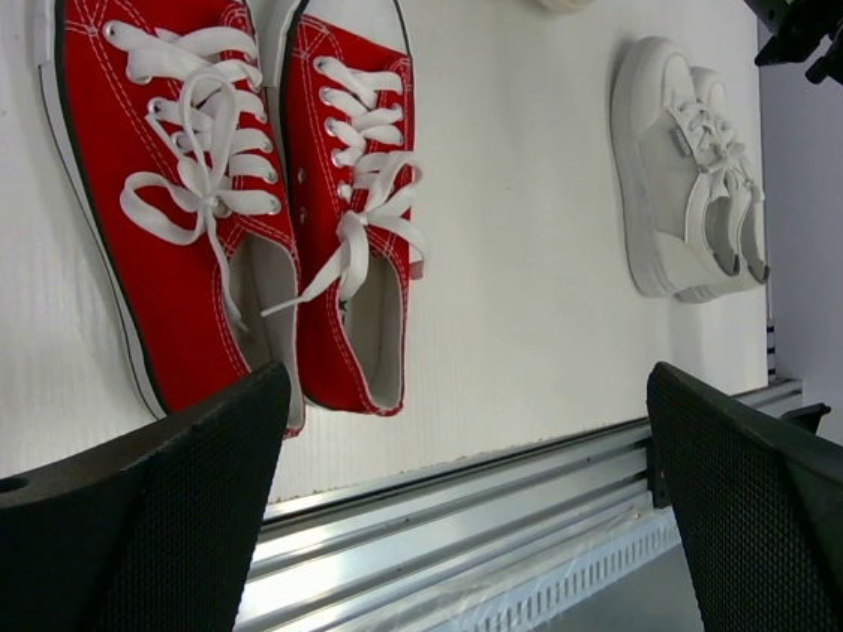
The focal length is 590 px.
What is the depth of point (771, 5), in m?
0.30
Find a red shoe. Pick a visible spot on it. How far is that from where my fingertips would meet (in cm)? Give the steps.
Where the fingertips would meet: at (467, 373), depth ≈ 14.9 cm
Red shoe: at (151, 80), depth ≈ 24.0 cm
Forward = object depth - fingertip depth = 24.0 - 14.9 = 9.1 cm
Right of the fingertips ≈ -13.2 cm
Down from the fingertips ≈ -11.0 cm
Straight-line distance = √(forward² + right² + down²) = √(9.1² + (-13.2)² + (-11.0)²) = 19.4 cm
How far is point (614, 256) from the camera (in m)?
0.54
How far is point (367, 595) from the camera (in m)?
0.36
